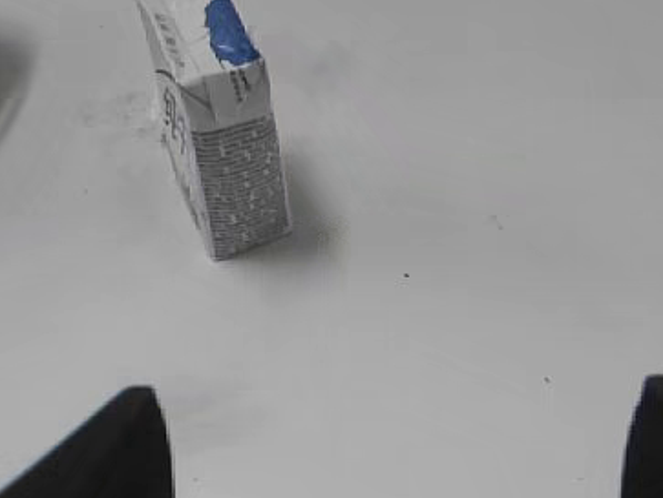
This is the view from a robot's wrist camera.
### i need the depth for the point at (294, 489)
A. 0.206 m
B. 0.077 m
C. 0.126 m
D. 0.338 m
D

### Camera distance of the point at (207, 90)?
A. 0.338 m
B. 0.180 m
A

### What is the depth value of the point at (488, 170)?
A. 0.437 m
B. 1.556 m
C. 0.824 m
A

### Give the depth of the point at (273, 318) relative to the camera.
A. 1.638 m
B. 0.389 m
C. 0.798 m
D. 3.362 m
B

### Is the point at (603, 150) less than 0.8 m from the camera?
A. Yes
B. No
A

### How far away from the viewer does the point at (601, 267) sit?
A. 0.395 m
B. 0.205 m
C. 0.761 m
A

